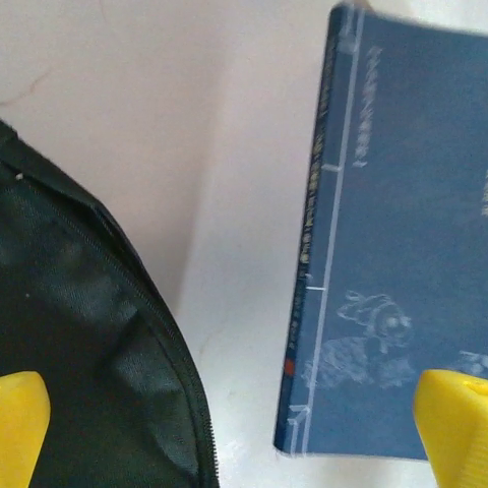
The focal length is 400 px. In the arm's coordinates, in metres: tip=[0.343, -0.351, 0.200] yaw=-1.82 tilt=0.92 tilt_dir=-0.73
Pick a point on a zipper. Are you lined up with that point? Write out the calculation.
Zipper: at (208, 460)
Going straight down, the gripper lands at: (102, 387)
Offset right in the picture ≈ 0.048 m
Offset up in the picture ≈ -0.033 m
Picture right, in the arm's axes = (cos(yaw), sin(yaw)) = (cos(-1.82), sin(-1.82)) = (-0.247, -0.969)
Picture up, in the arm's axes = (-sin(yaw), cos(yaw)) = (0.969, -0.247)
Move = offset right · picture right + offset up · picture up = 0.048 · (-0.247, -0.969) + (-0.033) · (0.969, -0.247) = (-0.044, -0.038) m
Target = tip + move = (0.343, -0.351) + (-0.044, -0.038) = (0.299, -0.389) m
Length of the move = √((-0.044)² + (-0.038)²) = 0.058 m
Lined up (within 0.02 m)? 0.058 ≥ 0.02, so no
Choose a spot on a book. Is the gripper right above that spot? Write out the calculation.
Book: at (423, 271)
Going straight down, the gripper lands at: (102, 387)
Offset right in the picture ≈ 0.106 m
Offset up in the picture ≈ 0.046 m
Picture right, in the arm's axes = (cos(yaw), sin(yaw)) = (cos(-1.82), sin(-1.82)) = (-0.247, -0.969)
Picture up, in the arm's axes = (-sin(yaw), cos(yaw)) = (0.969, -0.247)
Move = offset right · picture right + offset up · picture up = 0.106 · (-0.247, -0.969) + 0.046 · (0.969, -0.247) = (0.018, -0.114) m
Target = tip + move = (0.343, -0.351) + (0.018, -0.114) = (0.361, -0.465) m
Length of the move = √(0.018² + (-0.114)²) = 0.115 m
Lined up (within 0.02 m)? 0.115 ≥ 0.02, so no
